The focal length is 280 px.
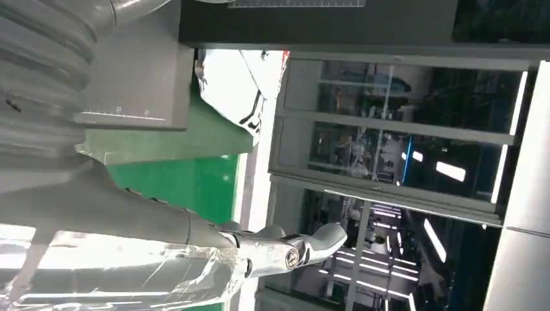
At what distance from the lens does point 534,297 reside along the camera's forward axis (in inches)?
72.98

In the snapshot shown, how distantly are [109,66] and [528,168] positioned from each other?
237.8cm

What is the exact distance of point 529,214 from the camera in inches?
72.02

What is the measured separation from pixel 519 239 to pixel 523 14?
2.218 m

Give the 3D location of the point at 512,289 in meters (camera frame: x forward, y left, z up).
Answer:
(1.894, -1.602, -0.899)

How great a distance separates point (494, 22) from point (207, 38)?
0.346 m

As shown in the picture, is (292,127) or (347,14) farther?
(292,127)

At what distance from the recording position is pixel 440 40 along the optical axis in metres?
0.298

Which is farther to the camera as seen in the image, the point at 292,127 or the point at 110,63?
the point at 292,127

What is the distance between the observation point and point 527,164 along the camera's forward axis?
181.9cm

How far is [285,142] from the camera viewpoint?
2.583m

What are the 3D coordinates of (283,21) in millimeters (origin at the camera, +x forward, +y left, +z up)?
(361, -8, 177)

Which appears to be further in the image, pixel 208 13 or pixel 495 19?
pixel 208 13

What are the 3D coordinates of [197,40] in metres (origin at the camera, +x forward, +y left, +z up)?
(0.411, 0.117, 0.173)

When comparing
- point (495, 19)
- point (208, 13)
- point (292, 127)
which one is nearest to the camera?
point (495, 19)

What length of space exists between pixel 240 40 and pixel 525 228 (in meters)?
2.327

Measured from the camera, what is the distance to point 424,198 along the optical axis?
7.045ft

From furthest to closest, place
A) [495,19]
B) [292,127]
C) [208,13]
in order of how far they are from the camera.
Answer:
[292,127] > [208,13] > [495,19]

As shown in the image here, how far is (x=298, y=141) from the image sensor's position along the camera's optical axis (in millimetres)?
2557

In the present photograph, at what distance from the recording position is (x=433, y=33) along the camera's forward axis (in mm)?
299

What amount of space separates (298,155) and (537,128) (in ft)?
5.513

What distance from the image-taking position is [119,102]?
0.344 m

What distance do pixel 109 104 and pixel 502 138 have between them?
2.441 metres
